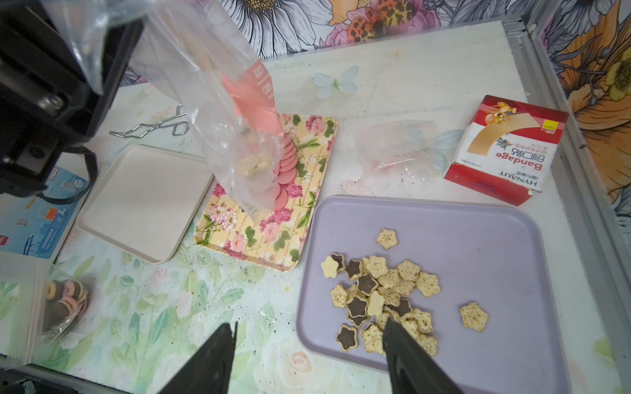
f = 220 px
Which half of the photo, left or right, would you crop off to get rid of the part of the purple tray at pixel (478, 245)? -> Right.
If you guide a person sharing the camera's view toward the red bandage box at pixel (511, 138) by clock directions, with 12 straight ahead, is it closer to 3 o'clock or 9 o'clock? -> 3 o'clock.
If the left half of the photo were blacked out, could you still see the red bandage box at pixel (511, 138)? -> Yes.
